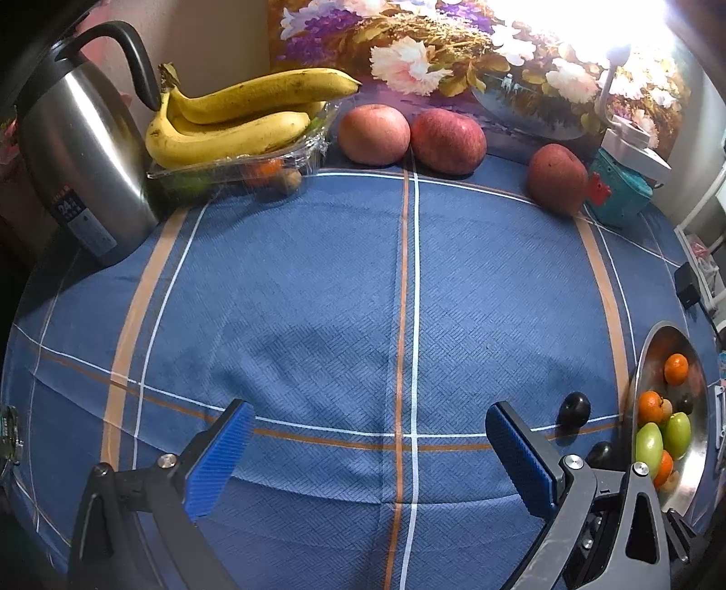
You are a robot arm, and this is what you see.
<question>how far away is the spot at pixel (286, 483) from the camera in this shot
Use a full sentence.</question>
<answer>By my estimate, the spot at pixel (286, 483) is 14.3 cm from the camera.</answer>
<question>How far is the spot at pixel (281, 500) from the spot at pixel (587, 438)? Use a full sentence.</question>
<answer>A string stretched from the spot at pixel (281, 500) to the spot at pixel (587, 438) would measure 22.7 cm.</answer>
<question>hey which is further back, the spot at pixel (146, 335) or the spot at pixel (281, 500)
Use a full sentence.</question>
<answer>Comparing the spot at pixel (281, 500) and the spot at pixel (146, 335), the more distant object is the spot at pixel (146, 335).</answer>
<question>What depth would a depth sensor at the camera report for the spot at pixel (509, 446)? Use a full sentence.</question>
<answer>The camera sees the spot at pixel (509, 446) at a depth of 8.5 cm.</answer>
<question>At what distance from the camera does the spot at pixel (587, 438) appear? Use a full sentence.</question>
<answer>The photo places the spot at pixel (587, 438) at a depth of 15.3 cm.</answer>
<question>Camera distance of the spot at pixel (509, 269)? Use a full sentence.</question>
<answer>The spot at pixel (509, 269) sits 20.8 cm from the camera.</answer>
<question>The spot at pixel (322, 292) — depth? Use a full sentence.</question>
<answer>The depth of the spot at pixel (322, 292) is 19.4 cm.</answer>
